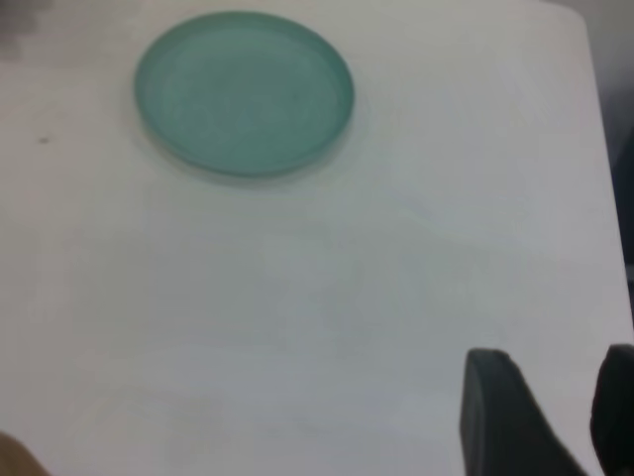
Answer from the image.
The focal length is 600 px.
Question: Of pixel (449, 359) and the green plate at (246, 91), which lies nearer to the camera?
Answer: Pixel (449, 359).

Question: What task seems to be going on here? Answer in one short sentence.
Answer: The gripper is over a mostly clear table and holds nothing visible, so the exact task isn't clear, though it may involve the plate.

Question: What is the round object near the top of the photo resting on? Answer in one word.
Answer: Table

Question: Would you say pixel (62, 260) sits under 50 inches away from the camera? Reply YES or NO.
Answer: YES.

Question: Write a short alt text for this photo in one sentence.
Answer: A round green plate sits on a pale tabletop, with dark gripper fingers in the lower right corner.

